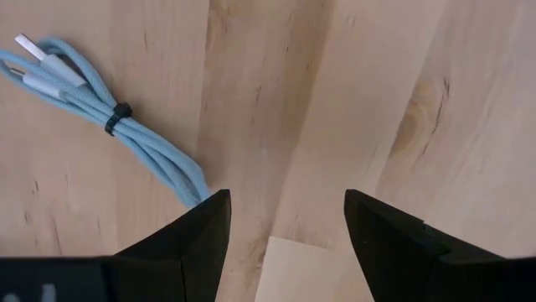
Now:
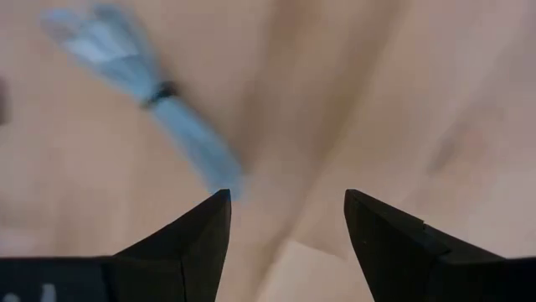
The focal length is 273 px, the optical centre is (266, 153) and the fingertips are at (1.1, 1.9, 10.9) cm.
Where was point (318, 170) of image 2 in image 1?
[286, 165]
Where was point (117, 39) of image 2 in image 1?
[64, 70]
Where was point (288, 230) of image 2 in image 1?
[268, 225]
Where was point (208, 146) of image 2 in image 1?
[173, 158]
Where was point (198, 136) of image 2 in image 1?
[161, 151]
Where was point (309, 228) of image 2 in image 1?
[288, 222]
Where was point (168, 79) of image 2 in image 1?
[119, 102]
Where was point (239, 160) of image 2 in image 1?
[206, 167]
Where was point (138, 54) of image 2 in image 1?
[86, 82]
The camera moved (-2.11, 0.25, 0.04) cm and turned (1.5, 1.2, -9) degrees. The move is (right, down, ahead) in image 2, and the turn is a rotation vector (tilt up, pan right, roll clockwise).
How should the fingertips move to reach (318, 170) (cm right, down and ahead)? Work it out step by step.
In image 1: (286, 165)
Lens distortion: small
Without the rotation = (286, 165) rotated by (-1.5, -1.2, 9) degrees = (278, 175)
Disparity in x = 278 - 318 = -40 px
Pixels from centre = 278 - 266 = 12 px
Depth = (focal length * move right - pixels from centre * move ahead) / disparity = (273 * (-2.11) - 12 * 0.04) / (-40) = (-576.03 - 0.48) / (-40) = -576.51 / (-40) = 14.4 cm
Right of the camera = (x - centre x) * depth / focal length = (318 - 266) * 14.4 / 273 = 2.7 cm
Down from the camera = (y - centre y) * depth / focal length = (170 - 153) * 14.4 / 273 = 0.9 cm
Offset = (right, down, depth) - fingertips = (2.7, 0.9, 14.4) - (1.1, 1.9, 10.9) = (1.6, -1.0, 3.5) cm
Is that point where the fingertips would close? no
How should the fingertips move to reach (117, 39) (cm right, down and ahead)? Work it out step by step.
In image 1: (64, 70)
Lens distortion: small
Without the rotation = (64, 70) rotated by (-1.5, -1.2, 9) degrees = (72, 45)
Disparity in x = 72 - 117 = -45 px
Pixels from centre = 72 - 266 = -194 px
Depth = (focal length * move right - pixels from centre * move ahead) / disparity = (273 * (-2.11) - (-194) * 0.04) / (-45) = (-576.03 - (-7.76)) / (-45) = -568.27 / (-45) = 12.6 cm
Right of the camera = (x - centre x) * depth / focal length = (117 - 266) * 12.6 / 273 = -6.9 cm
Down from the camera = (y - centre y) * depth / focal length = (39 - 153) * 12.6 / 273 = -5.3 cm
Offset = (right, down, depth) - fingertips = (-6.9, -5.3, 12.6) - (1.1, 1.9, 10.9) = (-8.0, -7.2, 1.7) cm
Is that point where the fingertips would close? no
